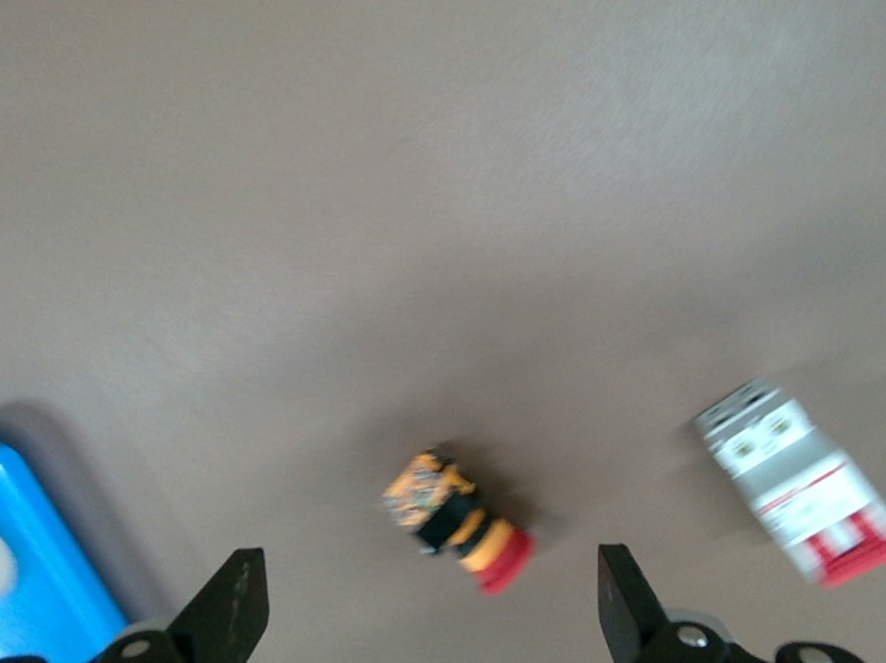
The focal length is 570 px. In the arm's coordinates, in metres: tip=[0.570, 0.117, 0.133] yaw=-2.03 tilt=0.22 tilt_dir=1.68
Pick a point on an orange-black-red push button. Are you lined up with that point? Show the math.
Orange-black-red push button: at (453, 521)
Where the gripper would land: (493, 404)
Offset right in the image ≈ -0.016 m
Offset up in the image ≈ -0.051 m
Image right, in the arm's axes = (cos(yaw), sin(yaw)) = (cos(-2.03), sin(-2.03)) = (-0.443, -0.896)
Image up, in the arm's axes = (-sin(yaw), cos(yaw)) = (0.896, -0.443)
Move = offset right · image right + offset up · image up = -0.016 · (-0.443, -0.896) + (-0.051) · (0.896, -0.443) = (-0.039, 0.037) m
Goal = tip + move = (0.570, 0.117) + (-0.039, 0.037) = (0.531, 0.154) m
Distance to move = √((-0.039)² + 0.037²) = 0.054 m
Lined up (within 0.02 m)? 0.054 ≥ 0.02, so no
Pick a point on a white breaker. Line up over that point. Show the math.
White breaker: at (797, 480)
Where the gripper would land: (493, 404)
Offset right in the image ≈ 0.128 m
Offset up in the image ≈ -0.004 m
Image right, in the arm's axes = (cos(yaw), sin(yaw)) = (cos(-2.03), sin(-2.03)) = (-0.443, -0.896)
Image up, in the arm's axes = (-sin(yaw), cos(yaw)) = (0.896, -0.443)
Move = offset right · image right + offset up · image up = 0.128 · (-0.443, -0.896) + (-0.004) · (0.896, -0.443) = (-0.060, -0.113) m
Goal = tip + move = (0.570, 0.117) + (-0.060, -0.113) = (0.510, 0.004) m
Distance to move = √((-0.060)² + (-0.113)²) = 0.128 m
Lined up before moving (within 0.02 m)? 0.128 ≥ 0.02, so no
